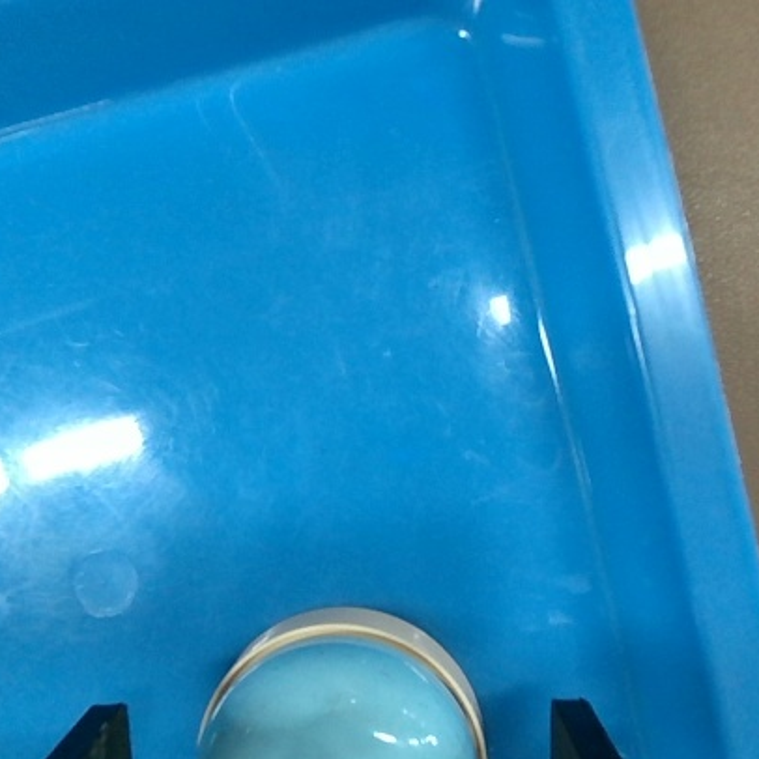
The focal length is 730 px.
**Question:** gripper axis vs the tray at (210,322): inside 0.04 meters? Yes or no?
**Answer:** No

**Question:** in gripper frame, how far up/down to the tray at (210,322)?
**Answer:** Up: 0.088 meters

